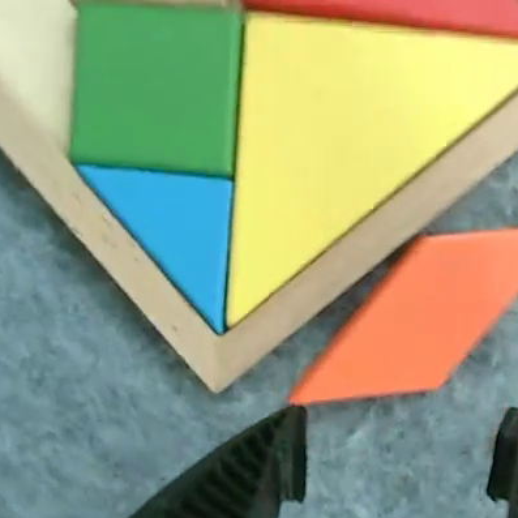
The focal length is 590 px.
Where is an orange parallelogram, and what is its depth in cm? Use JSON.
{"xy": [432, 315], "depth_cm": 13.1}
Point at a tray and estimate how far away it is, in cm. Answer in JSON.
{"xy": [436, 195], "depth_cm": 13.0}
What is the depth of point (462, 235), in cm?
12.8
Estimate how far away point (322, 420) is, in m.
0.140
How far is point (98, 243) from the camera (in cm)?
12.8
